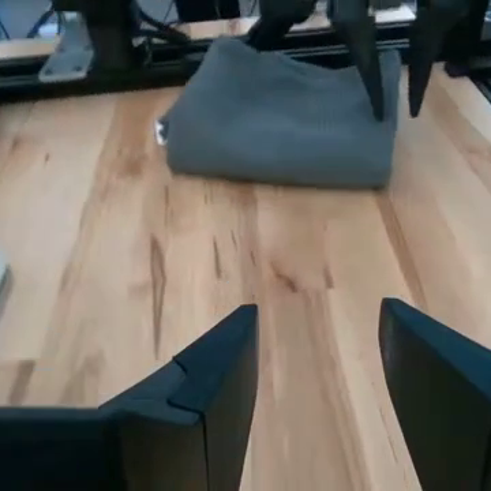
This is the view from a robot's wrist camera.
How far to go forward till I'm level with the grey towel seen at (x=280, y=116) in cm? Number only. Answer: 27.8
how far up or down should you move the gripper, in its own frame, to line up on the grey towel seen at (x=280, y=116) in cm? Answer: up by 3.4
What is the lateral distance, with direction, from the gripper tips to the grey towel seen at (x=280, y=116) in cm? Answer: left by 0.8
